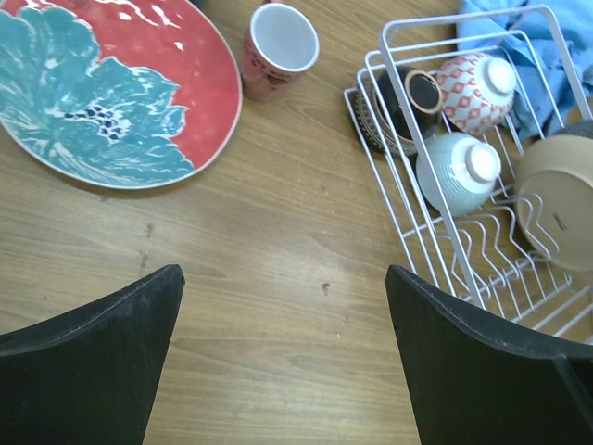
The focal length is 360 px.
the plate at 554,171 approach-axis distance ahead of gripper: 10 inches.
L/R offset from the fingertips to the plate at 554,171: Right 12 inches.
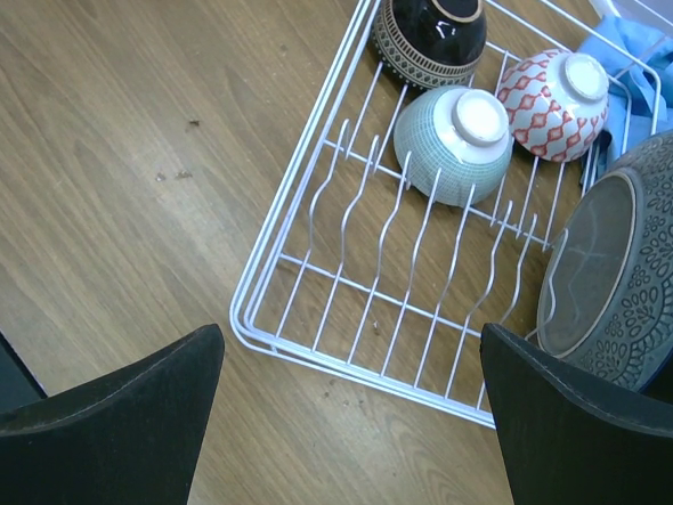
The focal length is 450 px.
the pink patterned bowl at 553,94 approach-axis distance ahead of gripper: 12 inches.
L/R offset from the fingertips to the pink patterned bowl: Right 7 inches.
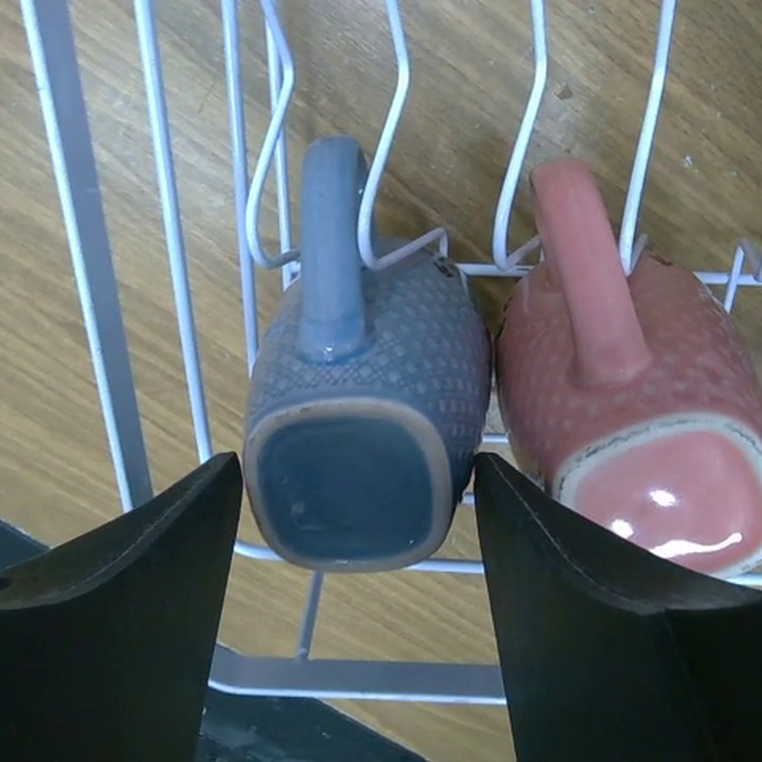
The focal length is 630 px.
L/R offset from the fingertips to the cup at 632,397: Right 2 inches.
